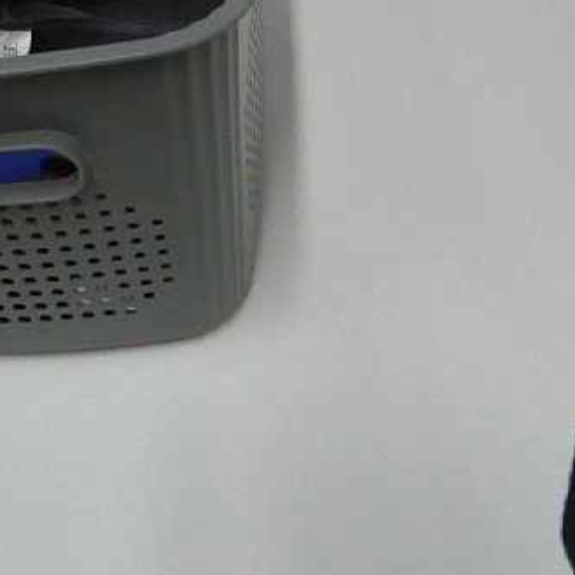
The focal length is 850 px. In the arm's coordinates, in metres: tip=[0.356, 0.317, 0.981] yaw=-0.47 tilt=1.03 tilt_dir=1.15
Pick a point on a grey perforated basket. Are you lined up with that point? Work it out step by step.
Grey perforated basket: at (28, 249)
Spot straight below the gripper: below the image
Gap right in the image ≈ -0.097 m
Gap up in the image ≈ 0.181 m
Image right, in the arm's axes = (cos(yaw), sin(yaw)) = (cos(-0.47), sin(-0.47)) = (0.892, -0.453)
Image up, in the arm's axes = (-sin(yaw), cos(yaw)) = (0.453, 0.892)
Move = gap right × image right + gap up × image up = -0.097 × (0.892, -0.453) + 0.181 × (0.453, 0.892) = (-0.005, 0.205) m
Goal = tip + move = (0.356, 0.317) + (-0.005, 0.205) = (0.351, 0.522) m
Distance to move = √((-0.005)² + 0.205²) = 0.205 m
Lined up (within 0.02 m)? 0.205 ≥ 0.02, so no
